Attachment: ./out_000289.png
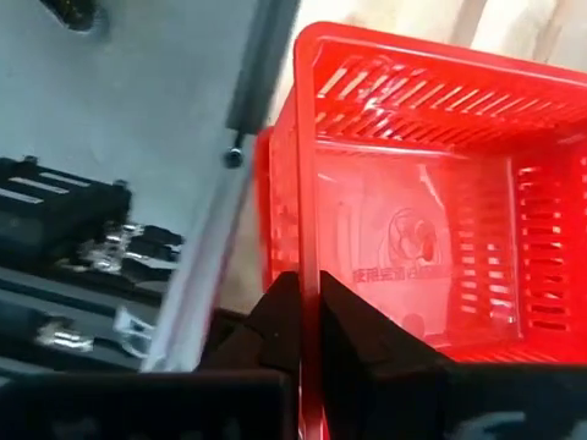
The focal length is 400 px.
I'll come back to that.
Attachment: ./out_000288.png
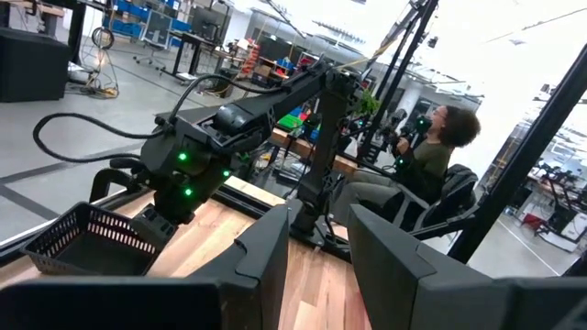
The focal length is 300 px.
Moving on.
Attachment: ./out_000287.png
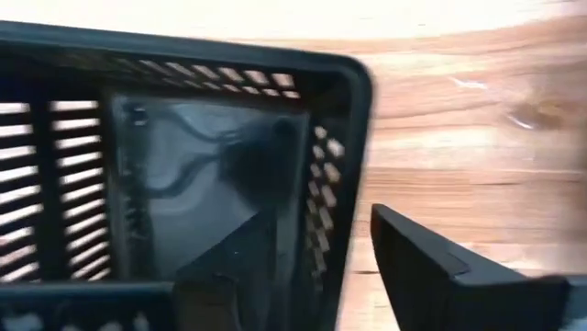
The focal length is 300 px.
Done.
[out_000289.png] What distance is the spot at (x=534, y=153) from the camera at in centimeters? The camera is 20.9cm from the spot at (x=534, y=153).
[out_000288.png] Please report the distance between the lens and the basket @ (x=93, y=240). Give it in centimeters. 48.7cm, roughly.
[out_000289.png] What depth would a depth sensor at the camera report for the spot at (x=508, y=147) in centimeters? It's roughly 20.9cm from the lens.
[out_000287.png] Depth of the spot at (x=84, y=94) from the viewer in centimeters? 12.6cm.
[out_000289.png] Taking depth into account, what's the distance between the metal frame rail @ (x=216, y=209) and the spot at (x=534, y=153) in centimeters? The distance is about 16.8cm.
